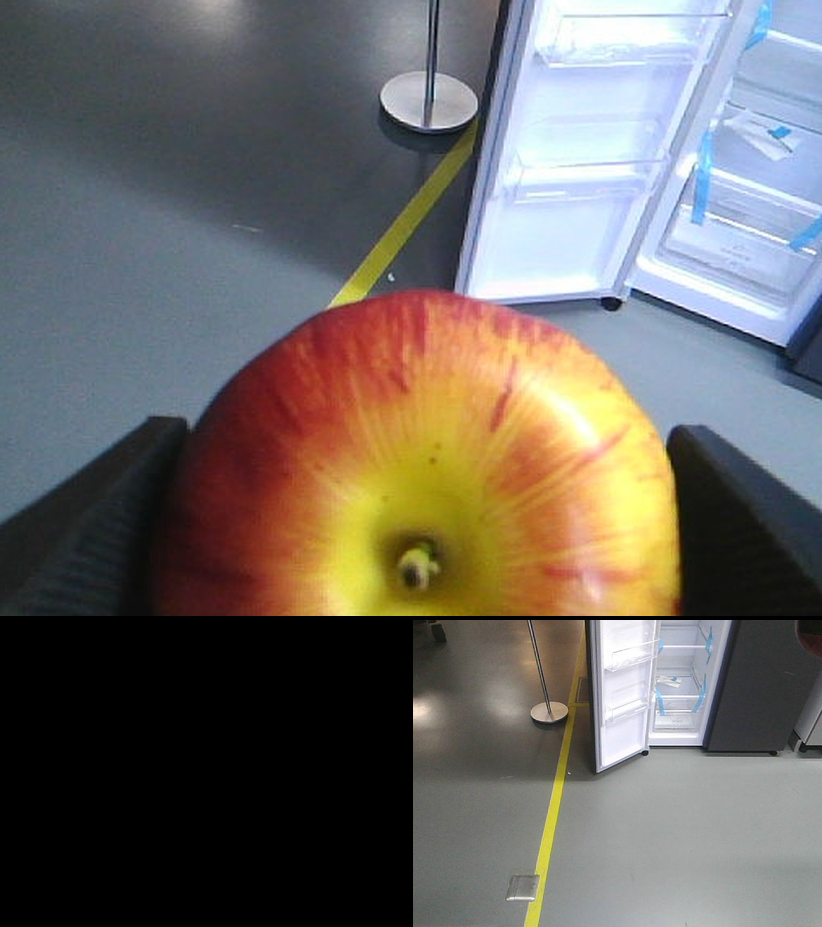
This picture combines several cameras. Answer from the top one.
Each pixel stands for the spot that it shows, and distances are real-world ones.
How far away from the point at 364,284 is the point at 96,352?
550mm

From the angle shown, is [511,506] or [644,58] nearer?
[511,506]

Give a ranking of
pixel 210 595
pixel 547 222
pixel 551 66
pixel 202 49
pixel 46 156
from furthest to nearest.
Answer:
1. pixel 202 49
2. pixel 46 156
3. pixel 547 222
4. pixel 551 66
5. pixel 210 595

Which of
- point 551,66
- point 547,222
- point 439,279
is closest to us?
point 551,66

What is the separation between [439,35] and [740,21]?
1.342 metres

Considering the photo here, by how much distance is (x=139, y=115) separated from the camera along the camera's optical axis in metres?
2.093

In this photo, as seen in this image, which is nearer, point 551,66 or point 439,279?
point 551,66

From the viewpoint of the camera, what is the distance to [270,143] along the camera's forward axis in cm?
206.0

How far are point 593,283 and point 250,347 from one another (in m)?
0.721

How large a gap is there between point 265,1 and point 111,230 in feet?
3.617

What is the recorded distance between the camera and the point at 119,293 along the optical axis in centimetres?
168.3

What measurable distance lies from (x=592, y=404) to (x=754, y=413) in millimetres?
1648

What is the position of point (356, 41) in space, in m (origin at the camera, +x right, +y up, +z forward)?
(-0.166, 0.815, 2.423)

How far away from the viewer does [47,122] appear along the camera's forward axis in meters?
2.052

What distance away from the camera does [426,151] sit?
2.079 metres

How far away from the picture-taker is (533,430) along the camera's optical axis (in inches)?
3.88

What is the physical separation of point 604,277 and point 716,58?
0.535 meters

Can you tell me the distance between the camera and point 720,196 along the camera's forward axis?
158.7 centimetres

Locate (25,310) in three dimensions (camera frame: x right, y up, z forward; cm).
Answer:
(-77.2, -0.4, 164.1)

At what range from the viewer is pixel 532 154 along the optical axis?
1364mm

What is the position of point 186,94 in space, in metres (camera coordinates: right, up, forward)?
(-0.608, 0.579, 2.174)

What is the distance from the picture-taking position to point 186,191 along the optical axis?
1910 millimetres
